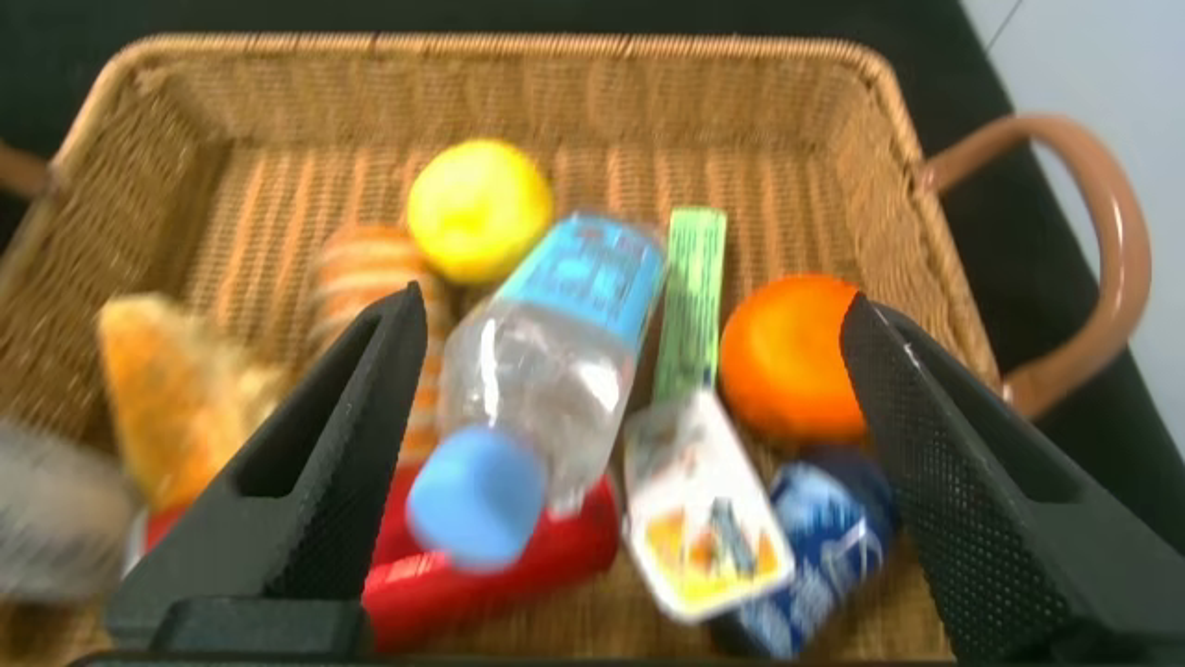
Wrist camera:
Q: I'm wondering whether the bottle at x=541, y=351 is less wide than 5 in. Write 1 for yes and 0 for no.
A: 1
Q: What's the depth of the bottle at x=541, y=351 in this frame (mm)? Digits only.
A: 182
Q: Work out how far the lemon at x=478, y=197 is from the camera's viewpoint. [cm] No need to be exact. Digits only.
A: 26
